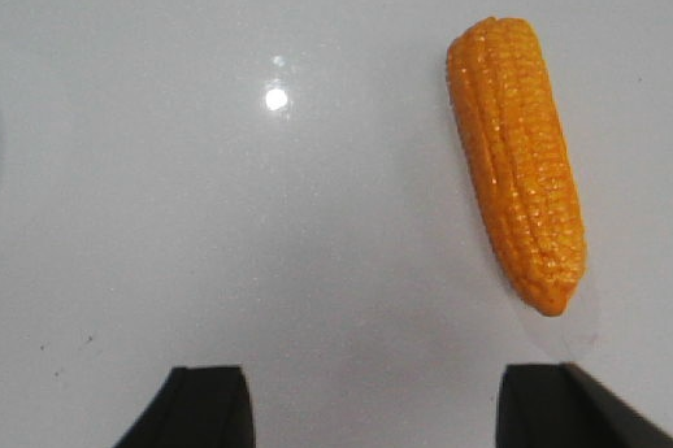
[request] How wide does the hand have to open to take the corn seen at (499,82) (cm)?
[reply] 4
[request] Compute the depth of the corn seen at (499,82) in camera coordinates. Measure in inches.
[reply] 11
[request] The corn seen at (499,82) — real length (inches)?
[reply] 5
